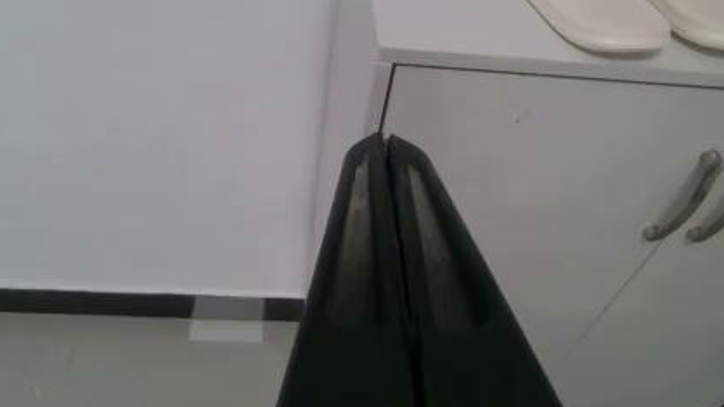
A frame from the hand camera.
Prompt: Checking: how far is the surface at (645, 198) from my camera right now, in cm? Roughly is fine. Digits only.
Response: 37

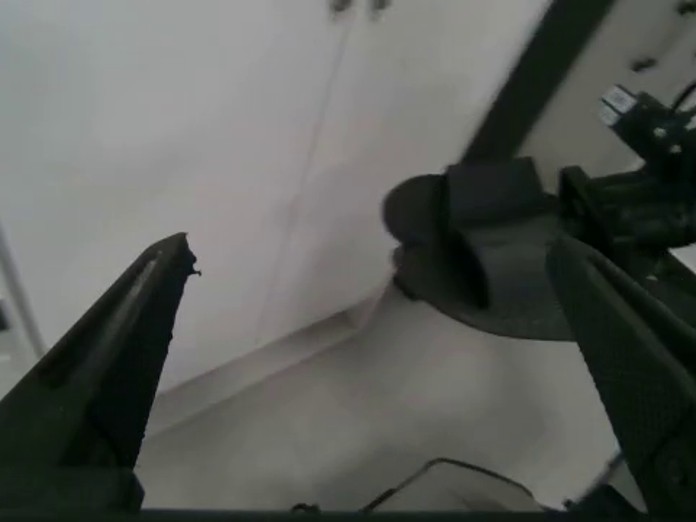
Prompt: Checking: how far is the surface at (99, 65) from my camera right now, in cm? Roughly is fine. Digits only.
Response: 20

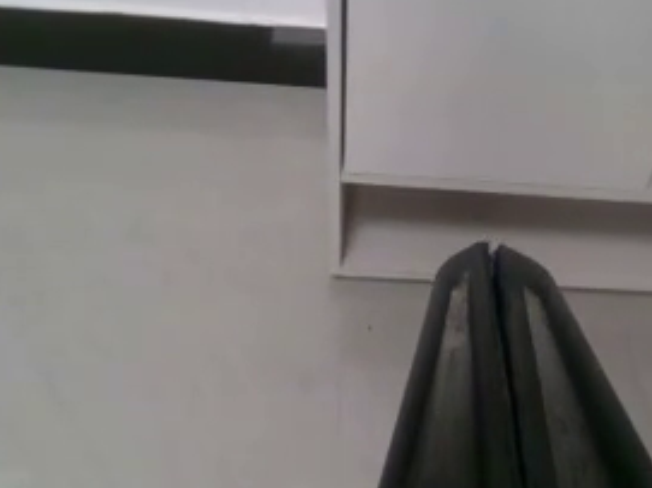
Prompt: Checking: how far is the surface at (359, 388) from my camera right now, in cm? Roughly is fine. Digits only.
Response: 58

